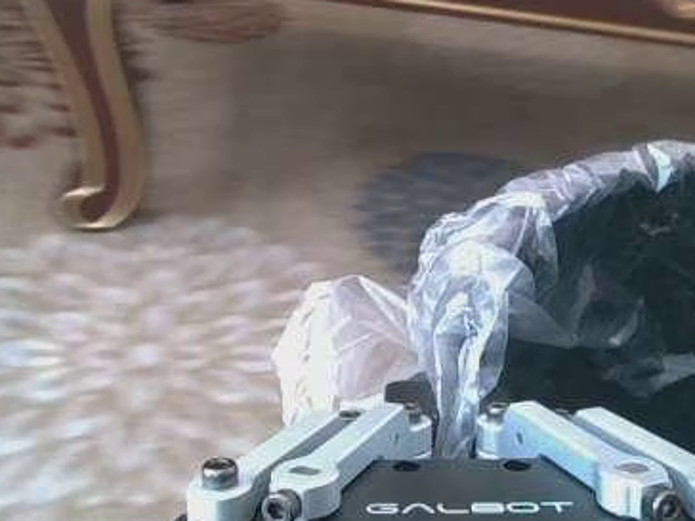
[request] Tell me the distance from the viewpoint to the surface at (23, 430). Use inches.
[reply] Depth: 25.2 inches.
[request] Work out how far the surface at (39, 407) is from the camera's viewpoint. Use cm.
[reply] The depth is 66.0 centimeters.
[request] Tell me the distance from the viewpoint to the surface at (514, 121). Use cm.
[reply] The camera is 118.1 centimeters from the surface at (514, 121).
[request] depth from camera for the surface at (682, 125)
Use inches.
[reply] Close to 49.6 inches.
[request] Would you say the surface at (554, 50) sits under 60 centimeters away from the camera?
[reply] Nope.
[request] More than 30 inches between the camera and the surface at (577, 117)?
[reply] Yep.
